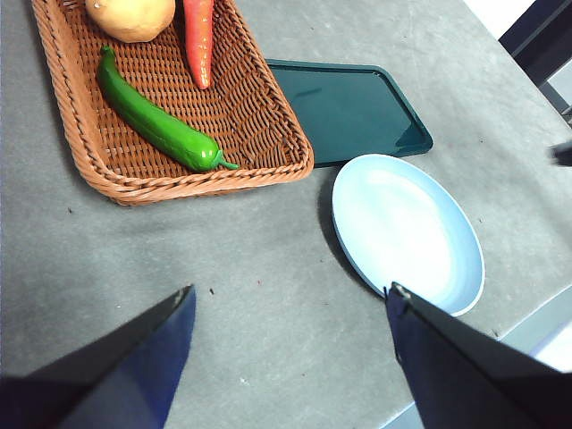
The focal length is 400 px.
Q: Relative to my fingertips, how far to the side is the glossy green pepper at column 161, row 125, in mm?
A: left by 109
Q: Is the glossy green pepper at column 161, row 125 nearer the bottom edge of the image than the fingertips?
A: no
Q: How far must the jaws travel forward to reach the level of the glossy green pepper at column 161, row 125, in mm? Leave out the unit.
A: 229
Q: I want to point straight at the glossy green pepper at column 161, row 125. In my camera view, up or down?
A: up
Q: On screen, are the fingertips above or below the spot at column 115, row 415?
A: above
